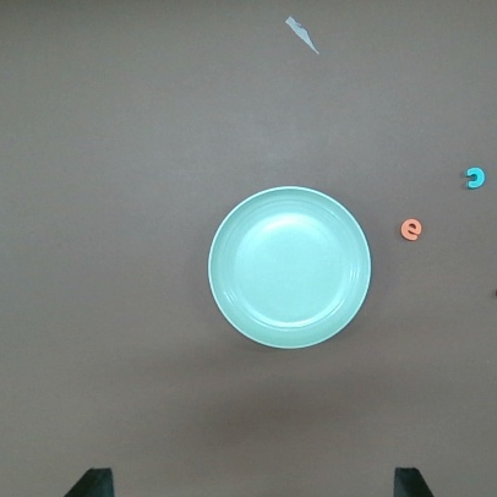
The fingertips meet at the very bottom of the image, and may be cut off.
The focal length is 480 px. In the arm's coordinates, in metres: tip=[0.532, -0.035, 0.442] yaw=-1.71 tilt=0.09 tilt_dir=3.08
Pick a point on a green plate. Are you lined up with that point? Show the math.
Green plate: at (288, 260)
Where the gripper would land: (274, 287)
Offset right in the image ≈ 0.017 m
Offset up in the image ≈ 0.034 m
Image right, in the arm's axes = (cos(yaw), sin(yaw)) = (cos(-1.71), sin(-1.71)) = (-0.139, -0.990)
Image up, in the arm's axes = (-sin(yaw), cos(yaw)) = (0.990, -0.139)
Move = offset right × image right + offset up × image up = 0.017 × (-0.139, -0.990) + 0.034 × (0.990, -0.139) = (0.031, -0.022) m
New position = tip + move = (0.532, -0.035) + (0.031, -0.022) = (0.563, -0.057) m
Distance to move = √(0.031² + (-0.022)²) = 0.038 m
Lined up (within 0.02 m)? 0.038 ≥ 0.02, so no
